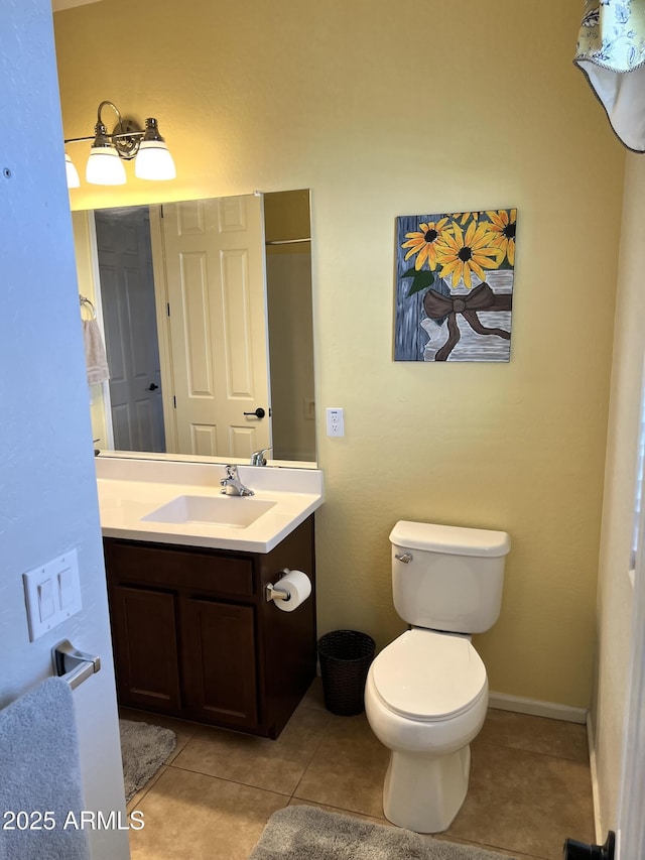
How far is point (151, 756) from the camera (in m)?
2.221
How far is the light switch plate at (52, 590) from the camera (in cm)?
99.6
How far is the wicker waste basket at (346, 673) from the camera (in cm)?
241.6
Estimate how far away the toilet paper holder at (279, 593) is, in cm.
211.3
